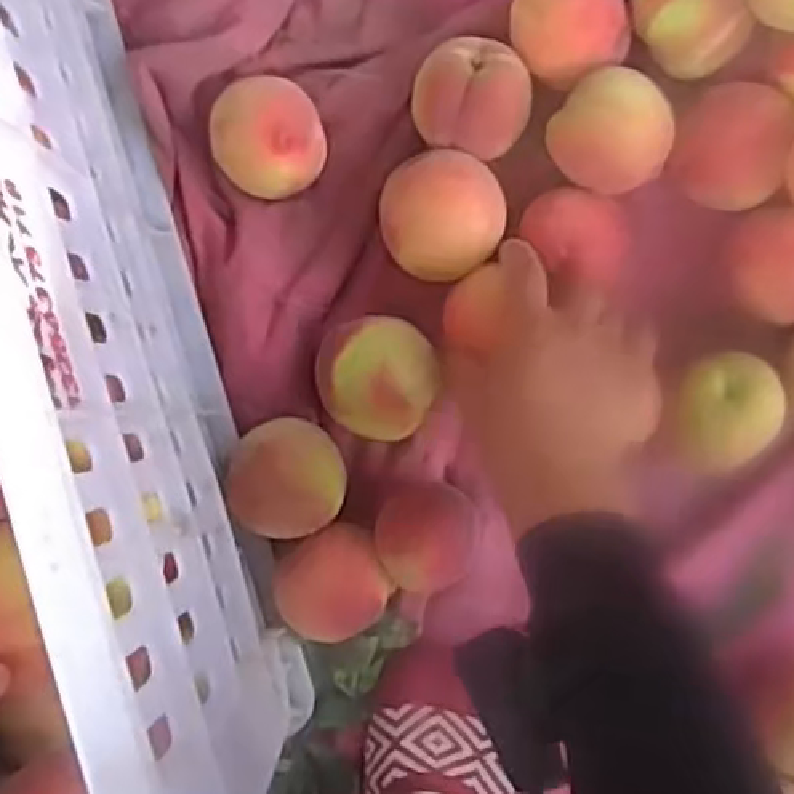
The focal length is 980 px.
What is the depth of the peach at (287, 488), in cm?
54.4
